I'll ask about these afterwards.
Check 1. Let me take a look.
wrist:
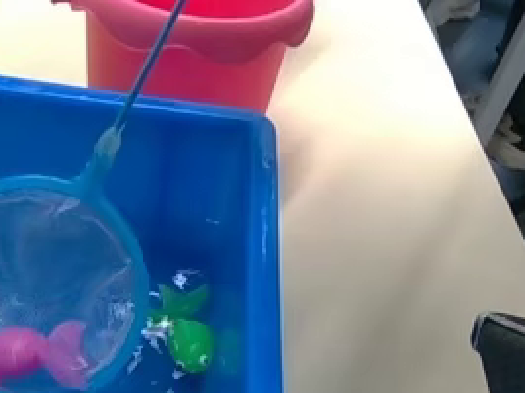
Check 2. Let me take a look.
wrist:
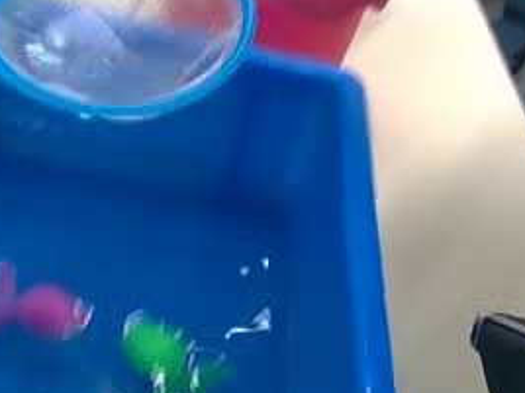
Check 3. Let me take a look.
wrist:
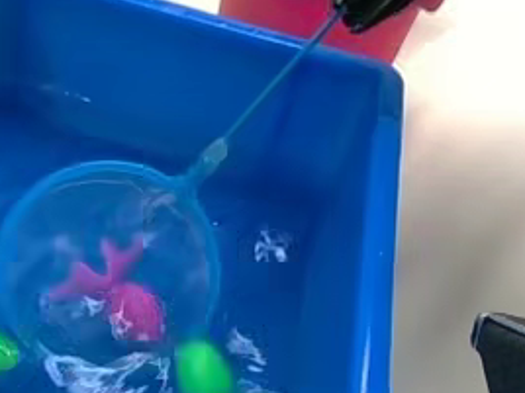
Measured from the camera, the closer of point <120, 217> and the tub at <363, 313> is the tub at <363, 313>.
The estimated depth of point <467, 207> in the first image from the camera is 385 millimeters.
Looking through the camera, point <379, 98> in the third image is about 248 millimeters away.
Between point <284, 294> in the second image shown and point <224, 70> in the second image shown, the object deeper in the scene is point <284, 294> in the second image shown.
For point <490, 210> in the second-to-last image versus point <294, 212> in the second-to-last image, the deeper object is point <490, 210> in the second-to-last image.
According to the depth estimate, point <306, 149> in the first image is 404 millimeters from the camera.
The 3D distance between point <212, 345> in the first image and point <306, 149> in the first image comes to 185 millimeters.
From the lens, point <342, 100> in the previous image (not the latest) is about 256 millimeters away.
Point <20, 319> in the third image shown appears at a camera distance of 216 millimeters.
